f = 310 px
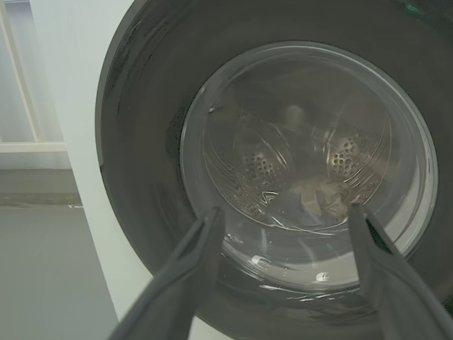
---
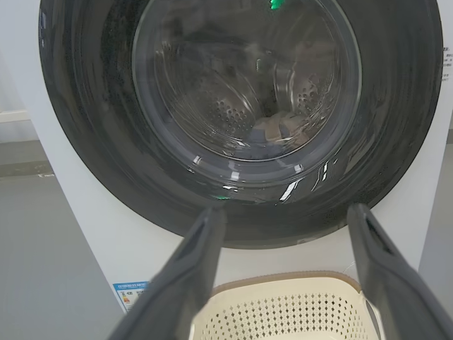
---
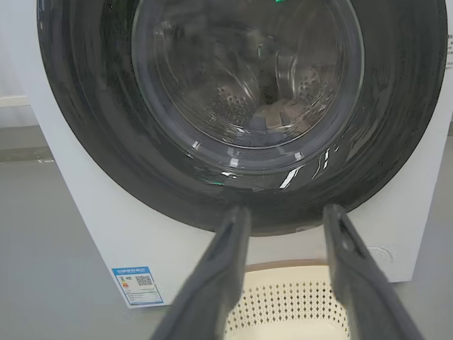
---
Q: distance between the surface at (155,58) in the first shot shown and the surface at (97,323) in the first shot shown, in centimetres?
66.5
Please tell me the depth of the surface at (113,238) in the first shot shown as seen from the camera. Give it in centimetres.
46.8
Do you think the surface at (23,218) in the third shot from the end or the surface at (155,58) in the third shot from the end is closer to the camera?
surface at (155,58) in the third shot from the end
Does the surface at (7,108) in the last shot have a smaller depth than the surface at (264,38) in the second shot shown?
no
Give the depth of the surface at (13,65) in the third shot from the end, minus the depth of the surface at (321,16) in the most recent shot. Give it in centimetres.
67.0
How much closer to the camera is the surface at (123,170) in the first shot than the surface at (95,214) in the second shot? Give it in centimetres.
11.9
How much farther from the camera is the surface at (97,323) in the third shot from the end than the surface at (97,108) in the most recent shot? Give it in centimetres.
36.3
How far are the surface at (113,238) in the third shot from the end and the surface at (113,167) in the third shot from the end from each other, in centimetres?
13.2
